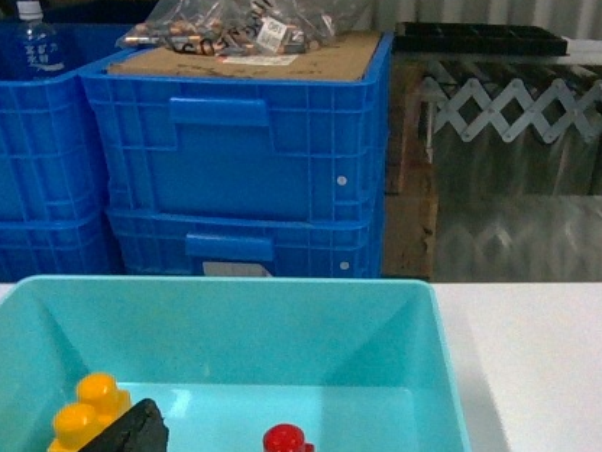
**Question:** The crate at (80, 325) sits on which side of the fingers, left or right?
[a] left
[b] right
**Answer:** [a]

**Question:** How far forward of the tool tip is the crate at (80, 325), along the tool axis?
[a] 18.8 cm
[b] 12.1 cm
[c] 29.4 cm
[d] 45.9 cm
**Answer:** [c]

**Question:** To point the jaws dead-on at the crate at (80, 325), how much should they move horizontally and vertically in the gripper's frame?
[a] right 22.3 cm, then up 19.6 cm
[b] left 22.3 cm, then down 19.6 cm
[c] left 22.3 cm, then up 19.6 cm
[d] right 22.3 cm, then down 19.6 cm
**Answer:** [b]

